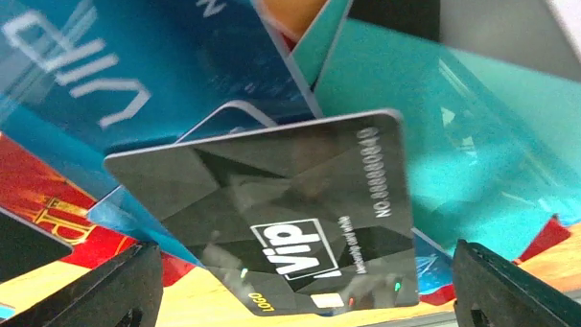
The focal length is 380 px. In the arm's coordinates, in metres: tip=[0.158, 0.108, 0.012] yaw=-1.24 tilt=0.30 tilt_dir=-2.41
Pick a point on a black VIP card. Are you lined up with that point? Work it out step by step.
Black VIP card: at (294, 213)
Going straight down, the gripper lands at: (305, 254)
Gap right in the image ≈ -0.002 m
Gap up in the image ≈ 0.019 m
Image right, in the arm's axes = (cos(yaw), sin(yaw)) = (cos(-1.24), sin(-1.24)) = (0.325, -0.946)
Image up, in the arm's axes = (-sin(yaw), cos(yaw)) = (0.946, 0.325)
Move = gap right * image right + gap up * image up = -0.002 * (0.325, -0.946) + 0.019 * (0.946, 0.325) = (0.017, 0.008) m
New position = tip + move = (0.158, 0.108) + (0.017, 0.008) = (0.175, 0.116) m
Length of the move = sqrt(0.017^2 + 0.008^2) = 0.019 m
Lined up (within 0.02 m)? 0.019 < 0.02, so yes
